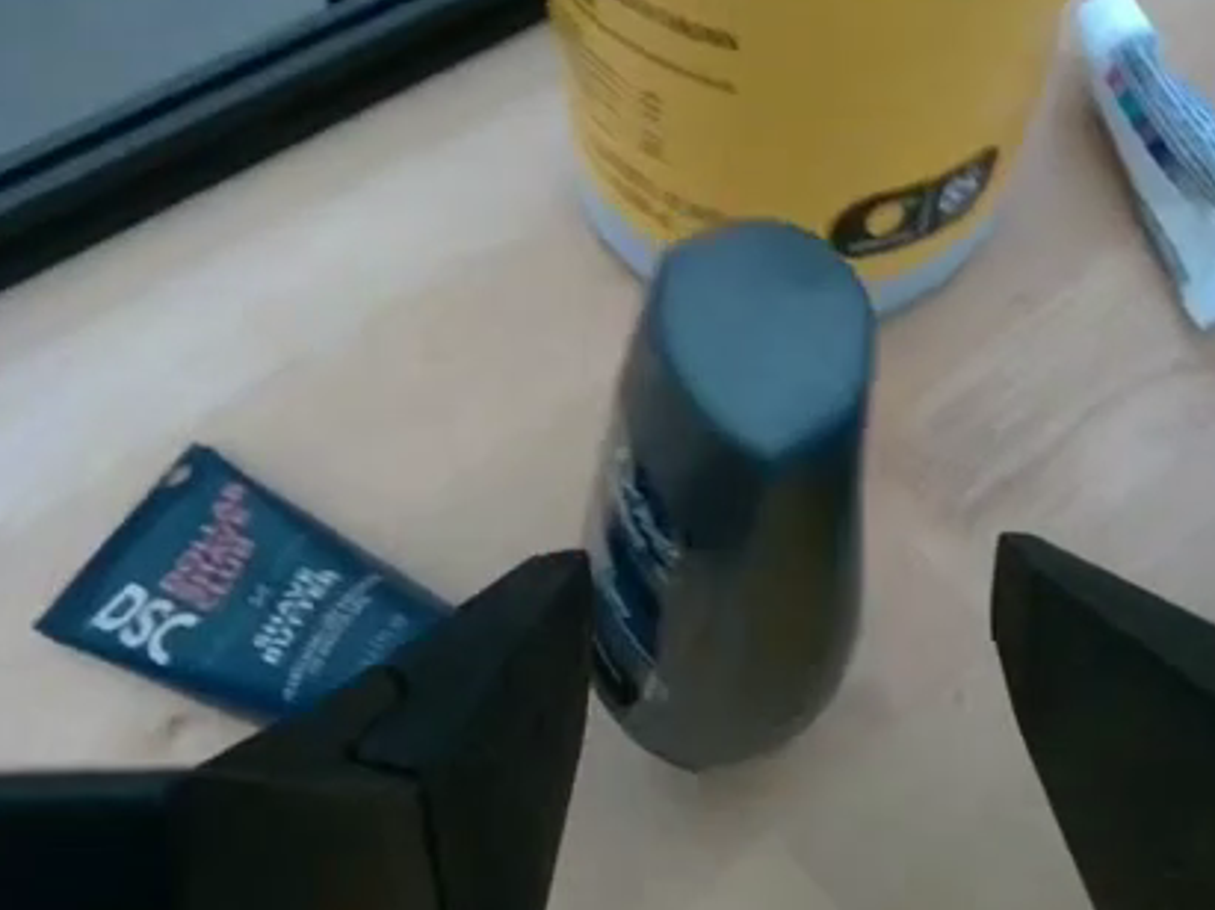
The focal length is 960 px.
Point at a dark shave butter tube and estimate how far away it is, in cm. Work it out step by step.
Pixel: (229, 598)
Opposite edges: (193, 692), (308, 516)
Span in pixels = √((308 - 193)² + (692 - 516)²) = 210 px
Physical span ≈ 3.6 cm
Depth = focal length × physical span / span in pixels = 960 × 3.6 / 210 = 16.5 cm
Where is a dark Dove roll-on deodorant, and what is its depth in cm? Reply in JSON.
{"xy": [728, 497], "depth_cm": 10.0}
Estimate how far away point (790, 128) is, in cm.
16.8
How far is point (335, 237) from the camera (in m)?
0.236
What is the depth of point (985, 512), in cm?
19.6
